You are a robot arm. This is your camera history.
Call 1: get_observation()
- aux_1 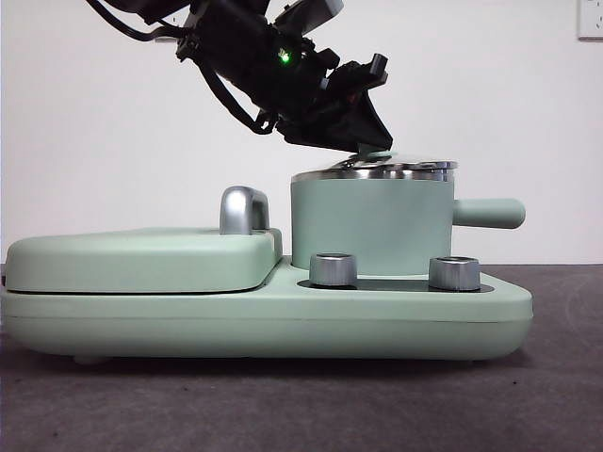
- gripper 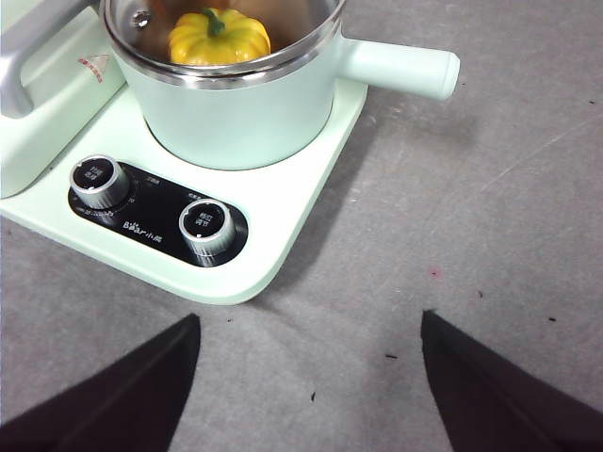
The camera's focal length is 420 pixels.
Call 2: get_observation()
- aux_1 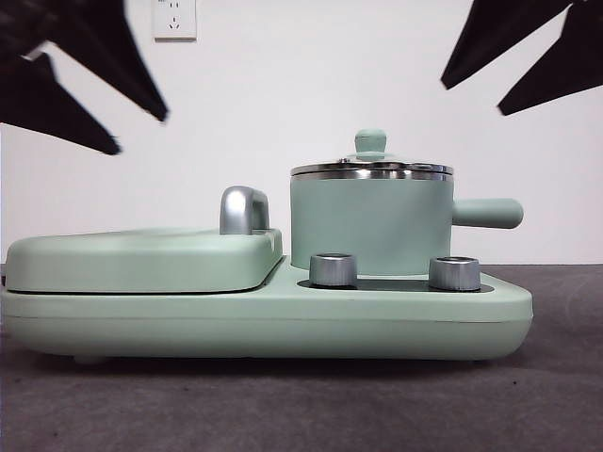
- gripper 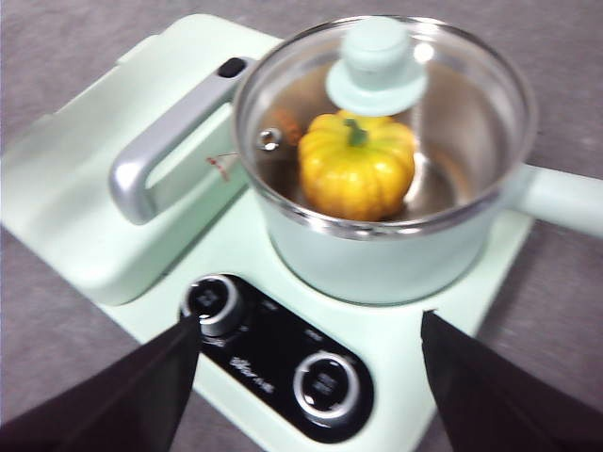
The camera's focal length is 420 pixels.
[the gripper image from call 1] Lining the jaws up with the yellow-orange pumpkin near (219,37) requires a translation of 66 mm left and 87 mm up.
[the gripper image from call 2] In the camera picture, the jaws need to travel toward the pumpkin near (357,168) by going up.
